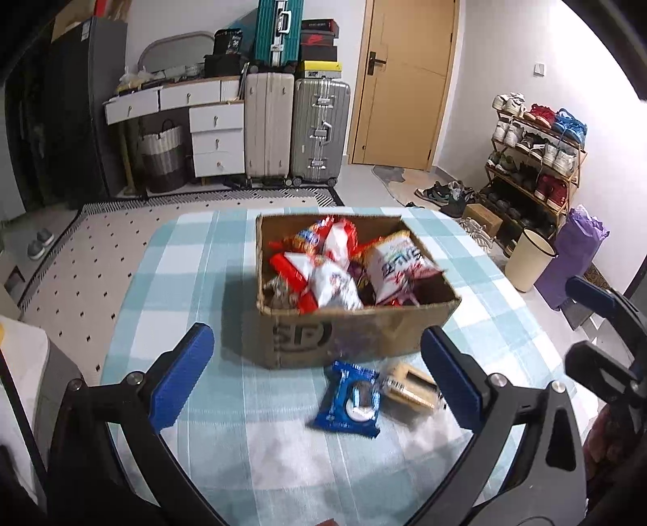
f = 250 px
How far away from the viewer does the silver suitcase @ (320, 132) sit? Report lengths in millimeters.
About 1463 millimeters

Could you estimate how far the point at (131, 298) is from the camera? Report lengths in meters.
About 0.303 meters

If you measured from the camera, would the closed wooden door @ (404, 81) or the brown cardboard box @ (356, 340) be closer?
The brown cardboard box

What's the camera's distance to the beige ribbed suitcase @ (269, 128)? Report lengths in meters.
About 1.402 meters

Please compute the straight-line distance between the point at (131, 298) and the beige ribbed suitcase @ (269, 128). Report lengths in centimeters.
About 139.5 centimeters

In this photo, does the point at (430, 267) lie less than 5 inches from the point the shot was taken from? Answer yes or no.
No

